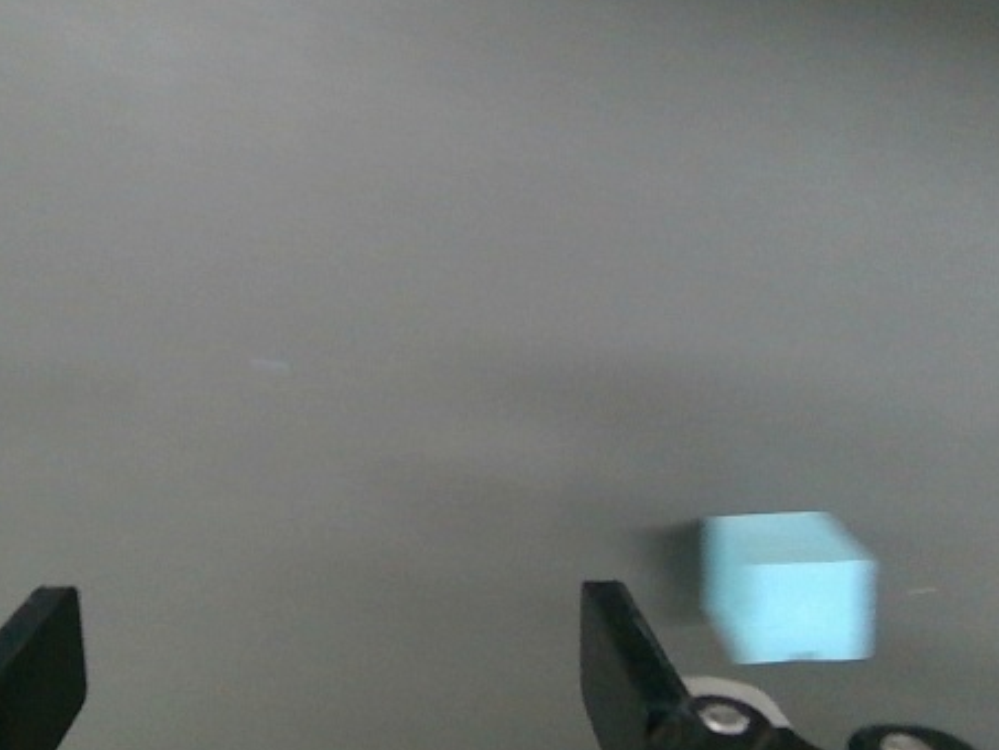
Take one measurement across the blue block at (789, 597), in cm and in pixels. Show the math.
Physical size: about 8.1 cm
Endpoints: (789, 515), (789, 660)
Apparent size = 660 - 515 = 145 px
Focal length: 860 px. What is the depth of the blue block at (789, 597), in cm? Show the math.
Distance from the camera = focal length * physical size / apparent size = 860 * 8.1 / 145 = 48.0 cm
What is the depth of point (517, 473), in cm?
49.6
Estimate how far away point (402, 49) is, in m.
0.455
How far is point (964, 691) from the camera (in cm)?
51.0
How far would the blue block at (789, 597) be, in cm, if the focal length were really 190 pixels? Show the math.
Distance from the camera = focal length * physical size / apparent size = 190 * 8.1 / 145 = 10.6 cm
